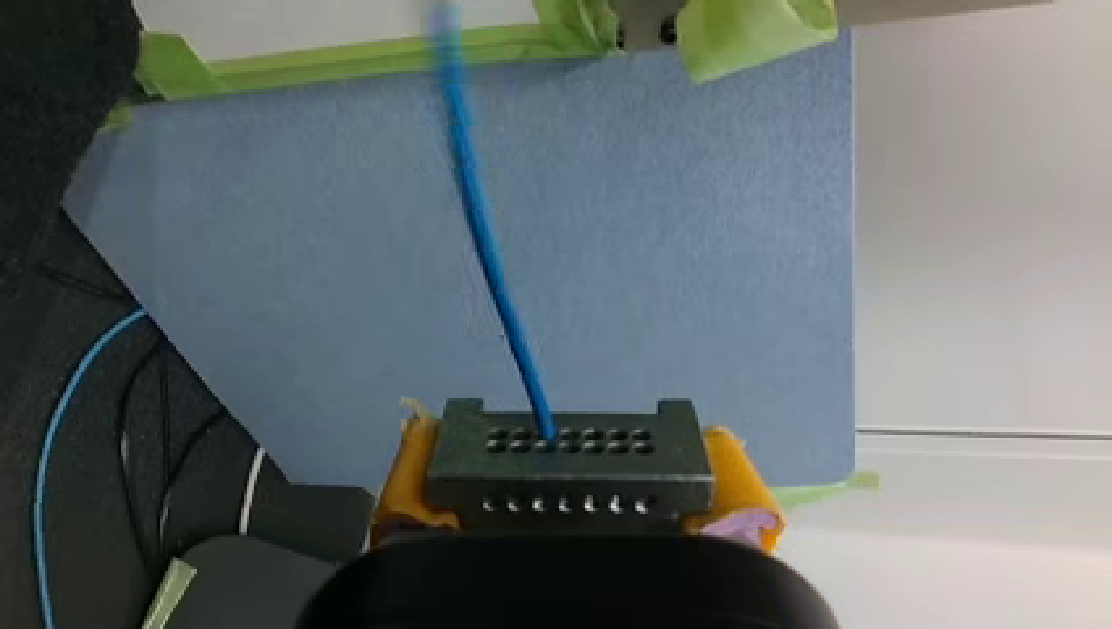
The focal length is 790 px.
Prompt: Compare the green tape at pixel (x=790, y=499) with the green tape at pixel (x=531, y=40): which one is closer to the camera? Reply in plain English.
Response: I'd say the green tape at pixel (x=531, y=40).

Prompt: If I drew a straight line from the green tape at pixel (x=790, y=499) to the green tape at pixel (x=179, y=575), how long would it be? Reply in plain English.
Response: Close to 638 millimeters.

